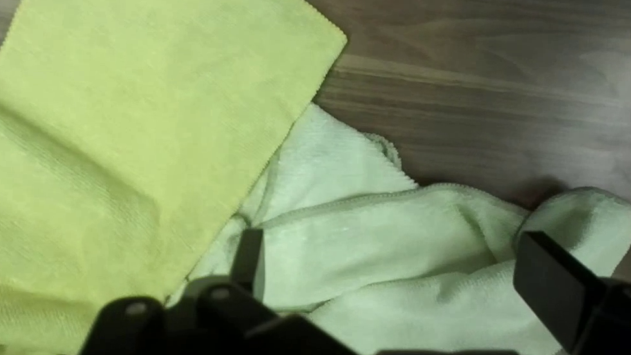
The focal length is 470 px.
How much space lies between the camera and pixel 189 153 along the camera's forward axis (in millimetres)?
274

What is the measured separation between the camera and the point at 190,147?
27.3cm

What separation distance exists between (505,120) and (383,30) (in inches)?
3.77

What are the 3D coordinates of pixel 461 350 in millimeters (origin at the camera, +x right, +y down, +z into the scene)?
(95, 113, 311)

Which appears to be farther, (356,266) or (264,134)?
(356,266)

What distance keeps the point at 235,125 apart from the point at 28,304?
15.8cm

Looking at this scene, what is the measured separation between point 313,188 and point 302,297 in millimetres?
68

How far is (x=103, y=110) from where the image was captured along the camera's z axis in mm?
267

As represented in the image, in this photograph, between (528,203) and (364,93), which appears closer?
(364,93)

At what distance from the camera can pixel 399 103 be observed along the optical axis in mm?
292

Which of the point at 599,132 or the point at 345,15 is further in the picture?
the point at 599,132

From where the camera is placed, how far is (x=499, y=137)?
0.303m

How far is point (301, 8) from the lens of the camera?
0.268 meters

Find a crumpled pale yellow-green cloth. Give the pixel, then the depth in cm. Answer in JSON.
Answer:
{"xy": [404, 244], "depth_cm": 29.4}

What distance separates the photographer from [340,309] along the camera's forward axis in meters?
0.291

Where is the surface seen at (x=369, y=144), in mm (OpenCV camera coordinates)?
(32, -19, 280)

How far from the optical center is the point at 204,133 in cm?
27.1

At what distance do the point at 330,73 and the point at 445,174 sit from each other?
0.320 feet
